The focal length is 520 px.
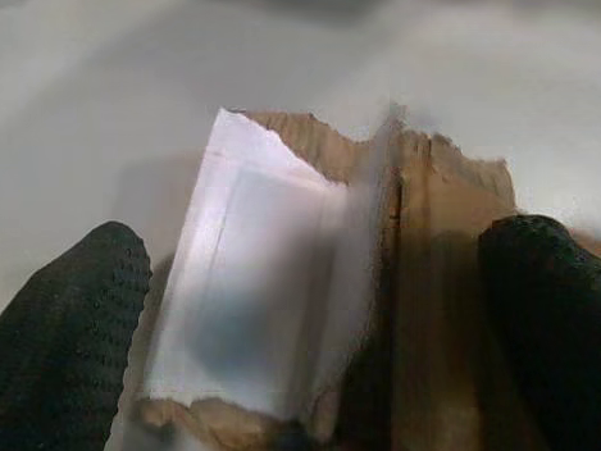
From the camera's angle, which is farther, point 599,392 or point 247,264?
point 247,264

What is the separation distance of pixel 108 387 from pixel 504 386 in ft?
0.209

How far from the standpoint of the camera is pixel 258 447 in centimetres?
9.5

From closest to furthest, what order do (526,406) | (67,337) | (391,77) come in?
(67,337) → (526,406) → (391,77)

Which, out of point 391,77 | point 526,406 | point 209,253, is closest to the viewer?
point 526,406

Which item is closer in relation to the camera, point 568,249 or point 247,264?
point 568,249

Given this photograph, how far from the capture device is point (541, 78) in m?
0.152

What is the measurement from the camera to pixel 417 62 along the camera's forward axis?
0.157 metres

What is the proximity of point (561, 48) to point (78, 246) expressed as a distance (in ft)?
0.481

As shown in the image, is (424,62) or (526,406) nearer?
(526,406)

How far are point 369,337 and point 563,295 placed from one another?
34 millimetres

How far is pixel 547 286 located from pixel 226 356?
2.29 inches

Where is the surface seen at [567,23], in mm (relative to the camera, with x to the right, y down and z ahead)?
(81, -62, 161)

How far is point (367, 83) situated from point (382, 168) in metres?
0.048

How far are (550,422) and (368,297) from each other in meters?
0.034

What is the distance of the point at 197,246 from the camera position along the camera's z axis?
11.3 centimetres

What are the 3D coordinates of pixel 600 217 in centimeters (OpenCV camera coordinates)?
(7.6, -0.2, 13.6)

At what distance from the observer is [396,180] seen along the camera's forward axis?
11.4cm

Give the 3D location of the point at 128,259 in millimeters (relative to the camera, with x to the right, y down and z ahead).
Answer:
(-30, 6, 88)

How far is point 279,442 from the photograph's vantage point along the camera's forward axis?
0.311ft

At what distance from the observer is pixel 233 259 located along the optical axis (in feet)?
0.367

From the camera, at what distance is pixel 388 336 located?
0.096m

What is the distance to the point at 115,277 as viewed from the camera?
81mm
